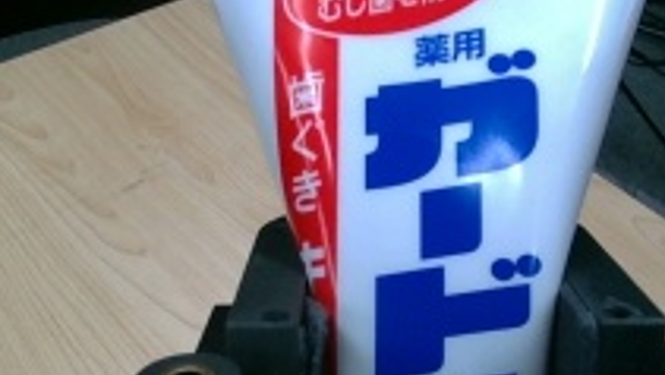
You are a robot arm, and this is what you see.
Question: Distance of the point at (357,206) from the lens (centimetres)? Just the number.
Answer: 7.6

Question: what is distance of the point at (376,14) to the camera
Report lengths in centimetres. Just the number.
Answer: 7.1

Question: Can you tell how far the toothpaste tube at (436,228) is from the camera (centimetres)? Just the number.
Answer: 7.6

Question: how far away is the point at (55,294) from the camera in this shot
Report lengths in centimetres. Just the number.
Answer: 34.5

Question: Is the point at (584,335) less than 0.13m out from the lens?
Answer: Yes.

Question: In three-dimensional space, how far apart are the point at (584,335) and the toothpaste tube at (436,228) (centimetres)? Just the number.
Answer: 1.9

